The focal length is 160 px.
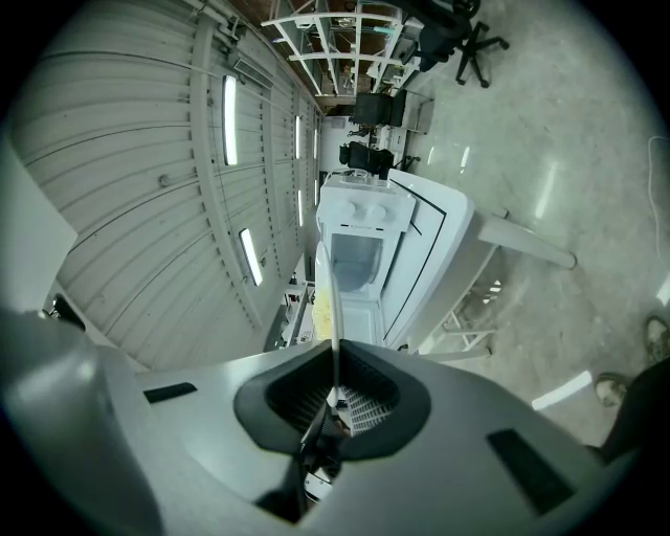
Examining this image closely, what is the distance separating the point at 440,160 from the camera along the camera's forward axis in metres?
1.35

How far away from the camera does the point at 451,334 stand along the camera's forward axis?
65.3 centimetres

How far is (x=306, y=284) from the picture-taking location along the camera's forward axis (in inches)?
167.84

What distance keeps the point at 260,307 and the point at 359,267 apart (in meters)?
3.64

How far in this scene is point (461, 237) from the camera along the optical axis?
0.23 metres

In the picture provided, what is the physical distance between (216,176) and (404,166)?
116.29 inches

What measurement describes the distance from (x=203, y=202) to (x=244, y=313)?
7.849 feet

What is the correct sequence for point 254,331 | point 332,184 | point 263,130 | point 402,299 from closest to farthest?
1. point 332,184
2. point 402,299
3. point 263,130
4. point 254,331

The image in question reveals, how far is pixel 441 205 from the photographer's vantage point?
271 millimetres

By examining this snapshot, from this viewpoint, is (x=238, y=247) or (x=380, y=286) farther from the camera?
(x=238, y=247)

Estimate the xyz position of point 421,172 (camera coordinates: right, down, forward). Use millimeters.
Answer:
(1152, -1266, 1801)

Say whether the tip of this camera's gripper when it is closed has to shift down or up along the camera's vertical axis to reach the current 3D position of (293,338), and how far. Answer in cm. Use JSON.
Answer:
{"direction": "down", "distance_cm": 153.3}

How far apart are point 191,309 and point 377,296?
8.085ft

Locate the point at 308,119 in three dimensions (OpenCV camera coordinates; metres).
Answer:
(-0.798, -4.203, 3.551)

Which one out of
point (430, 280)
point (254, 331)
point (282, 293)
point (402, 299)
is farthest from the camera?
point (282, 293)

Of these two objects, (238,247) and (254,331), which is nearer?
(238,247)

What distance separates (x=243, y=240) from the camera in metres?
2.28

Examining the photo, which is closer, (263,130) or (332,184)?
(332,184)

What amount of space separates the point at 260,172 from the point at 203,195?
171.9 centimetres

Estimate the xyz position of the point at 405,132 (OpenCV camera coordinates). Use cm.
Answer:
(116.1, -223.0, 204.6)

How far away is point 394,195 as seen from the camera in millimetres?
349

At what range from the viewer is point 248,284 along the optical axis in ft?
9.98

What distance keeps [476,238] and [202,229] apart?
8.790ft

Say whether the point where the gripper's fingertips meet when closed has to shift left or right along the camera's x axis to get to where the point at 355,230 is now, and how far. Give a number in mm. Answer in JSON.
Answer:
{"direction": "right", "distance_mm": 63}

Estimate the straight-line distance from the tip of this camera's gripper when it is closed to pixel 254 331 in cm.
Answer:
436.2

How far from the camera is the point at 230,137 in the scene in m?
1.45

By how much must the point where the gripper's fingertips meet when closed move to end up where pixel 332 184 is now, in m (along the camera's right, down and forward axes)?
(-0.002, -0.258, 0.267)
